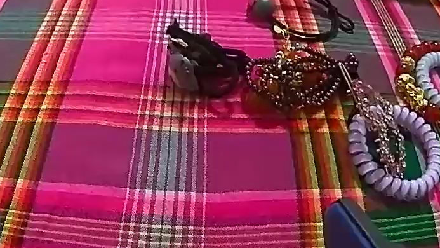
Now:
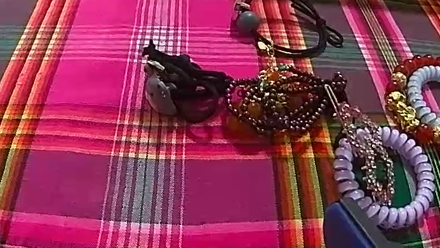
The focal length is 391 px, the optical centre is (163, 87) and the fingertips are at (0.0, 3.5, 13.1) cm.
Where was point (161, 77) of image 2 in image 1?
[184, 54]
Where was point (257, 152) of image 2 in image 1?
[275, 127]
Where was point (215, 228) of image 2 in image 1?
[237, 196]
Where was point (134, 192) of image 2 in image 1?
[158, 162]
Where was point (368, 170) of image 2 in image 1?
[381, 142]
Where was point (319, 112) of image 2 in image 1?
[333, 90]
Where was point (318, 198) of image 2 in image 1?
[333, 169]
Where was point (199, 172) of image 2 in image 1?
[220, 144]
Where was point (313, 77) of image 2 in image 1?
[327, 58]
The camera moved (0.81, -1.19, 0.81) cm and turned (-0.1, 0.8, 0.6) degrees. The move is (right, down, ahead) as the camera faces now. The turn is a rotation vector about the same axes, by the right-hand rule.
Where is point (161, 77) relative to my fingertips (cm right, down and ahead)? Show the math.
In image 1: (184, 54)
Lens distortion: small
With the camera's turn undone = (184, 54) rotated by (0.1, -0.8, -0.6) degrees = (178, 53)
Parallax in y = 53 - 77 = -24 px
Pixels from centre = 53 - 87 = -34 px
Depth = (focal length * move down - pixels from centre * move ahead) / parallax = (391 * (-1.19) - (-34) * 0.81) / (-24) = (-465.29 - (-27.54)) / (-24) = -437.75 / (-24) = 18.2 cm
Right of the camera = (x - centre x) * depth / focal length = (161 - 163) * 18.2 / 391 = -0.1 cm
Down from the camera = (y - centre y) * depth / focal length = (77 - 87) * 18.2 / 391 = -0.5 cm
From the fingertips = (right, down, depth) - fingertips = (-0.1, -0.5, 18.2) - (0.0, 3.5, 13.1) = (-0.1, -4.0, 5.1) cm
Would the fingertips close on that exact spot? no
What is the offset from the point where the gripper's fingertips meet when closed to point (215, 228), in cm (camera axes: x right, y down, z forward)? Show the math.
In image 1: (237, 196)
Lens distortion: too large to triangulate
Estimated depth ~ 14.8 cm
Right of the camera ~ 2.1 cm
Down from the camera ~ 5.6 cm
From the fingertips = (right, down, depth) - fingertips = (2.1, 5.6, 14.8) - (0.0, 3.5, 13.1) = (2.1, 2.1, 1.7) cm
Would the fingertips close on that exact spot? no
